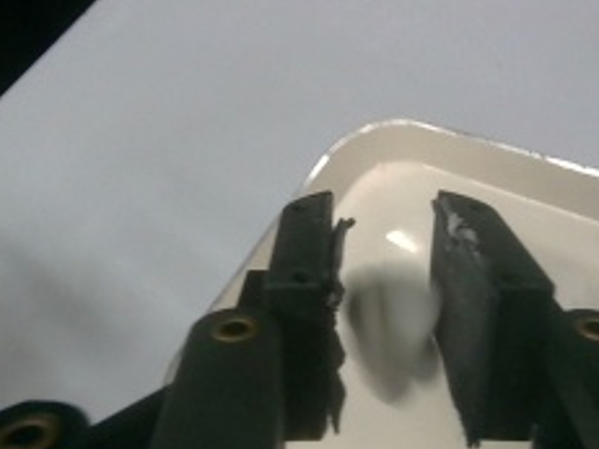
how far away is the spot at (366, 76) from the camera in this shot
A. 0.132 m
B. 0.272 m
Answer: B.
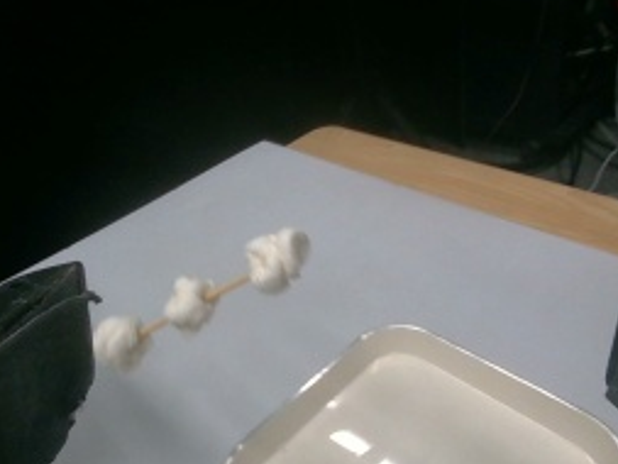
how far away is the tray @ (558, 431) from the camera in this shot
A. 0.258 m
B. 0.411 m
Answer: A.
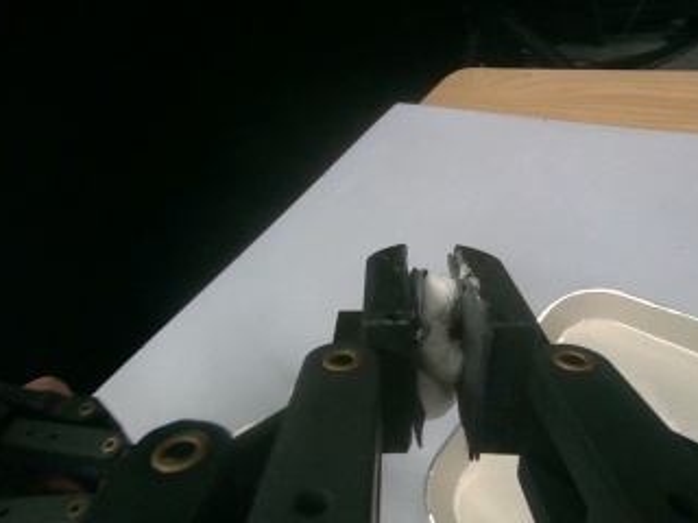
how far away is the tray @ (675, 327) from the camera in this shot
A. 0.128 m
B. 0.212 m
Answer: B.
